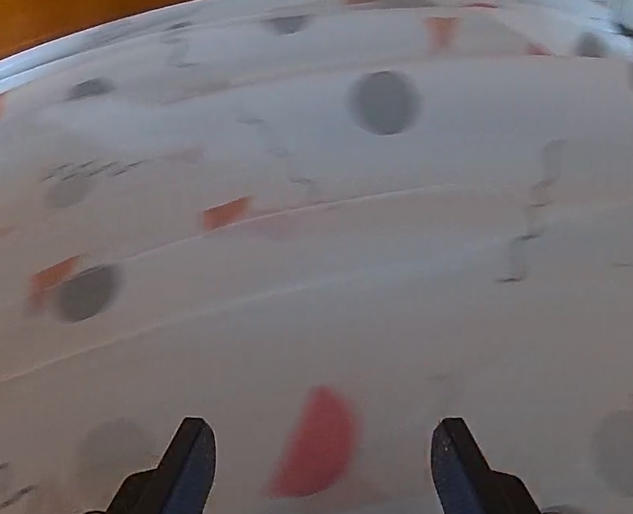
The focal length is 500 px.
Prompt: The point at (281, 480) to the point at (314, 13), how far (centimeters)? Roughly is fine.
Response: 28 cm

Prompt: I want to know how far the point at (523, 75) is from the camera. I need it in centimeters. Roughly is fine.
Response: 20 cm

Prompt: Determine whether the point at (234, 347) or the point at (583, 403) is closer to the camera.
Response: the point at (583, 403)

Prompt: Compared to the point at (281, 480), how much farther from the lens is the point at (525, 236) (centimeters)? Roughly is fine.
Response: 6 cm

